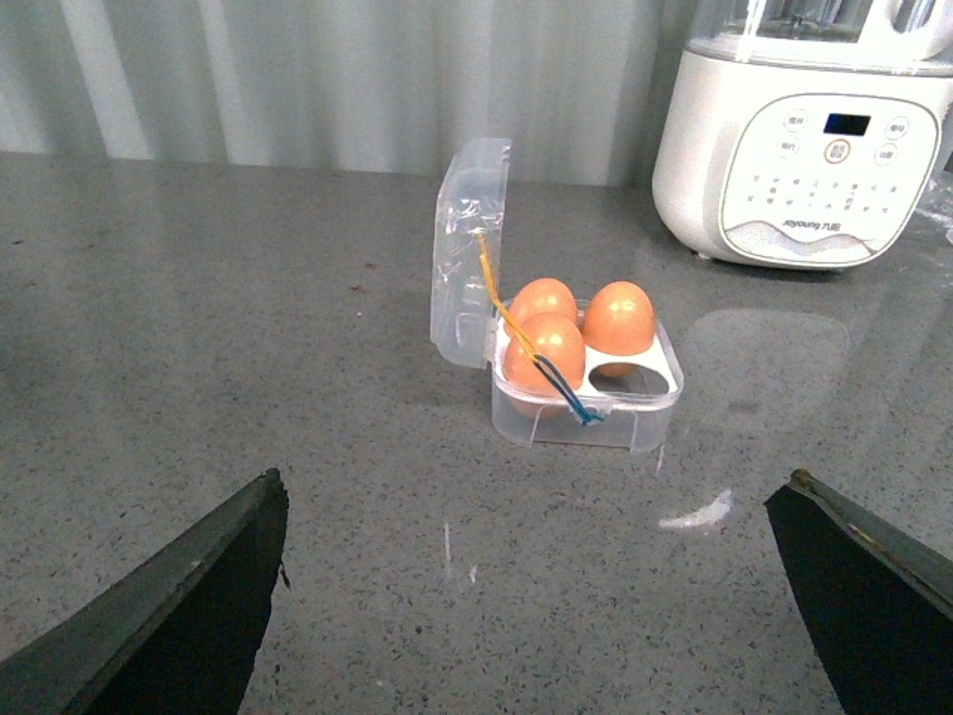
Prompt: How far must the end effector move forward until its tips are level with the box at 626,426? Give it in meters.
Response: 0.172 meters

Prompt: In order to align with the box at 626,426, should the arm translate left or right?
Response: Right

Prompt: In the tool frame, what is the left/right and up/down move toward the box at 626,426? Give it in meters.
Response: Right by 0.069 meters, then down by 0.110 meters

